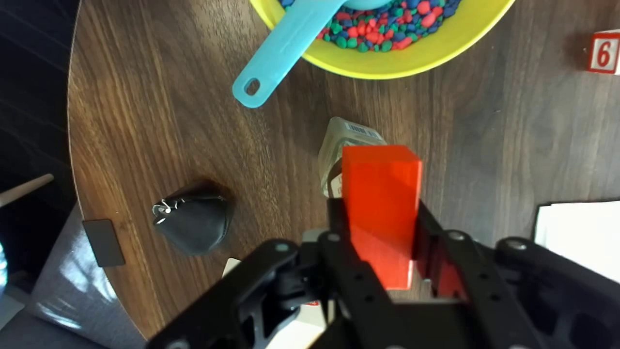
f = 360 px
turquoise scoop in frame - true
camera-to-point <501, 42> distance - 28.2 cm
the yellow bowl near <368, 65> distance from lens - 22.5 cm
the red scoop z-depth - can't see any red scoop
